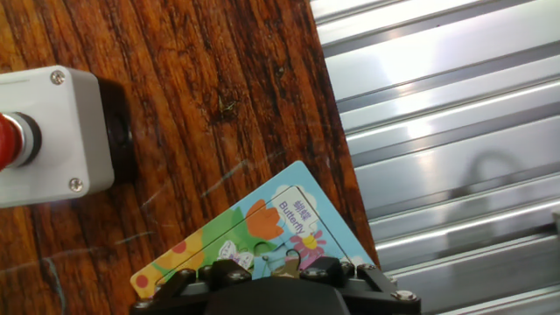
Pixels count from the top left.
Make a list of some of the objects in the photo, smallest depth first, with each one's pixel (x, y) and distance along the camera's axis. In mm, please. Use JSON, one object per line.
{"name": "emergency stop button box", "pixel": [73, 159], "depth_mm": 212}
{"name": "butterfly picture card", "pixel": [288, 222], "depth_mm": 274}

